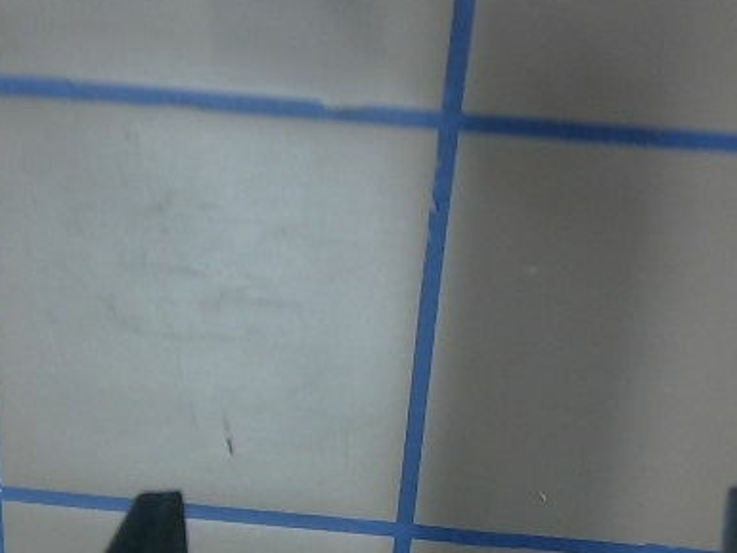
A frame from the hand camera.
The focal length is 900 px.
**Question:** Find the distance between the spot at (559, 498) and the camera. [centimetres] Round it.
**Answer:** 50 centimetres

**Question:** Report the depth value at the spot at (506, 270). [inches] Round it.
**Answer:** 18 inches

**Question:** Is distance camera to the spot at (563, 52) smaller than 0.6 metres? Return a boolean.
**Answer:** True

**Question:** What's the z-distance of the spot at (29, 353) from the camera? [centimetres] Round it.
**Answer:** 50 centimetres

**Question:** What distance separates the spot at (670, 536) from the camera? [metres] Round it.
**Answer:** 0.50 metres

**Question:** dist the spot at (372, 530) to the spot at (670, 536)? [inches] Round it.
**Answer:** 7 inches

